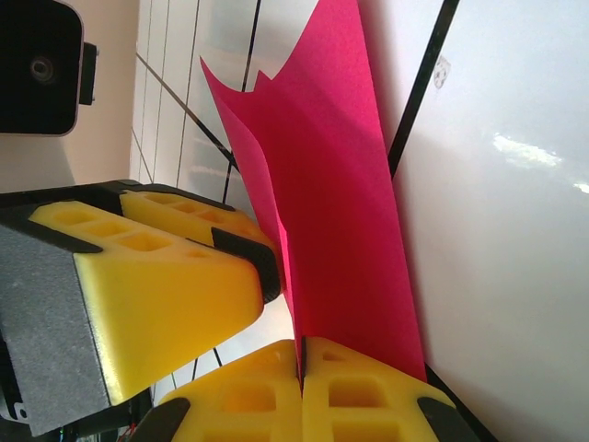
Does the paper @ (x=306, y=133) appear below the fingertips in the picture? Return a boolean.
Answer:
False.
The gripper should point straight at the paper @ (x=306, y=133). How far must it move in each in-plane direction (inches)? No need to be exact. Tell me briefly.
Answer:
Approximately 0 inches right and 2 inches up.
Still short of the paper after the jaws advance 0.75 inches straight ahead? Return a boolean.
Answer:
True
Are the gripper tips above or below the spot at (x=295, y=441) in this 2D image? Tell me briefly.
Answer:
The gripper tips appear above the spot at (x=295, y=441) in the 2D image.
